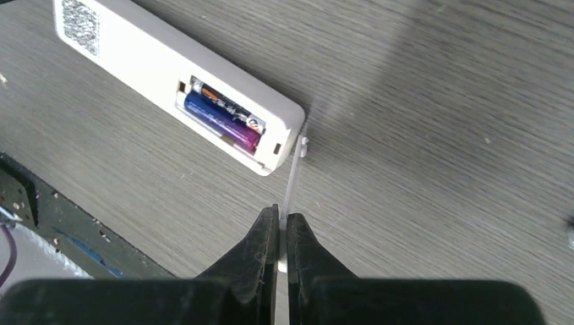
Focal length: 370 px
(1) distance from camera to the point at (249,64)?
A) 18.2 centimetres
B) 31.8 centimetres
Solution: A
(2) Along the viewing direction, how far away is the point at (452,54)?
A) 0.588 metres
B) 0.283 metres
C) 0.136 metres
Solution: C
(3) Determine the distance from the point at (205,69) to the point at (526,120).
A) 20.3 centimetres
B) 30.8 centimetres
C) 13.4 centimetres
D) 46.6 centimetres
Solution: C
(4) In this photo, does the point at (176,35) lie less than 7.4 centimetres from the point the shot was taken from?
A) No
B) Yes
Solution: A
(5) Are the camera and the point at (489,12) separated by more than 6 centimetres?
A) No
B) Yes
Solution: B
